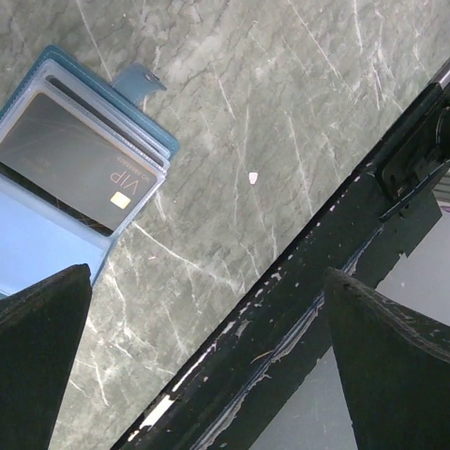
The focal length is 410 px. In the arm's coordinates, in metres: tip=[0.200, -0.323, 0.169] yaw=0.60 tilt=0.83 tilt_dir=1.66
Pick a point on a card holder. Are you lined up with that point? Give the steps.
Card holder: pixel (58, 178)
Where the gripper would land if lowered vertically: (116, 218)
Offset right in the picture ≈ -0.035 m
Offset up in the picture ≈ 0.027 m
Picture right, in the arm's axes = (cos(yaw), sin(yaw)) = (cos(0.60), sin(0.60)) = (0.825, 0.565)
Picture up, in the arm's axes = (-sin(yaw), cos(yaw)) = (-0.565, 0.825)
Move = offset right × picture right + offset up × picture up = -0.035 × (0.825, 0.565) + 0.027 × (-0.565, 0.825) = (-0.044, 0.002) m
New position = tip + move = (0.200, -0.323) + (-0.044, 0.002) = (0.156, -0.321) m
Length of the move = √((-0.044)² + 0.002²) = 0.044 m
Lined up (within 0.02 m)? 0.044 ≥ 0.02, so no
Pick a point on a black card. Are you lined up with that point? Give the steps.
Black card: pixel (52, 155)
Where the gripper would land if lowered vertically: (116, 218)
Offset right in the picture ≈ -0.037 m
Offset up in the picture ≈ 0.041 m
Picture right, in the arm's axes = (cos(yaw), sin(yaw)) = (cos(0.60), sin(0.60)) = (0.825, 0.565)
Picture up, in the arm's axes = (-sin(yaw), cos(yaw)) = (-0.565, 0.825)
Move = offset right × picture right + offset up × picture up = -0.037 × (0.825, 0.565) + 0.041 × (-0.565, 0.825) = (-0.054, 0.013) m
New position = tip + move = (0.200, -0.323) + (-0.054, 0.013) = (0.146, -0.310) m
Length of the move = √((-0.054)² + 0.013²) = 0.056 m
Lined up (within 0.02 m)? 0.056 ≥ 0.02, so no
